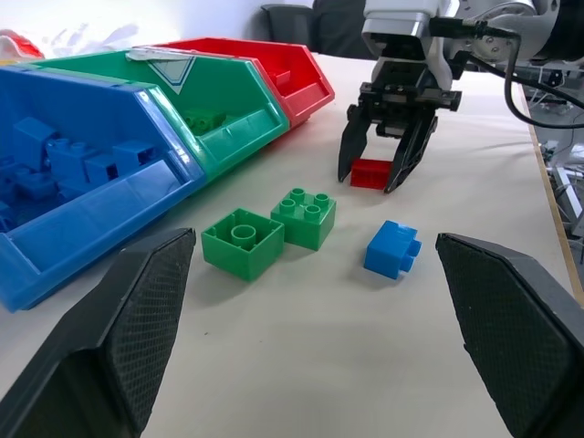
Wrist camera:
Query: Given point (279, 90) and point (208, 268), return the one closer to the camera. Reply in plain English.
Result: Looking at point (279, 90) and point (208, 268), the camera sits closer to point (208, 268).
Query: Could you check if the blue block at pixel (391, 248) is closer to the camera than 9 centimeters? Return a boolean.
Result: False
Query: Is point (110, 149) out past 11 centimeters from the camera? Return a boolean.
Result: True
